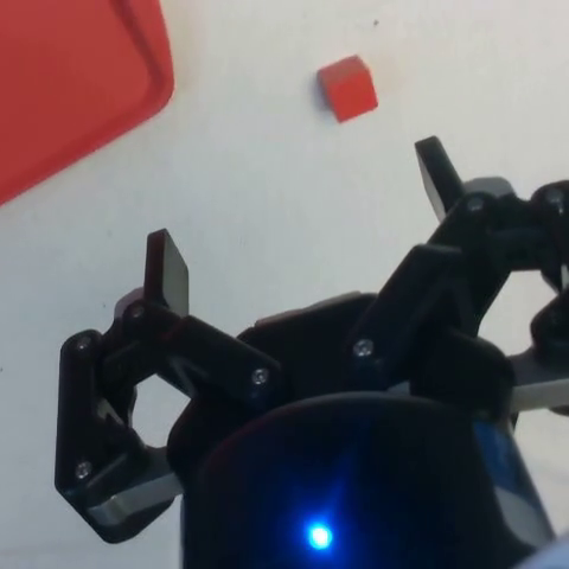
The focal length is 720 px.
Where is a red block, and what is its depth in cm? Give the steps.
Position in the image: (349, 90)
Opposite edges: (338, 62), (359, 114)
Apparent size = √((359 − 338)² + (114 − 62)²) = 56 px
Actual size ≈ 3.7 cm
Depth = focal length × actual size ÷ apparent size = 720 × 3.7 ÷ 56 = 47.6 cm
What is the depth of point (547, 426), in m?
0.715
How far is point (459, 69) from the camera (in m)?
0.501
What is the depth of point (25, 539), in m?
0.777
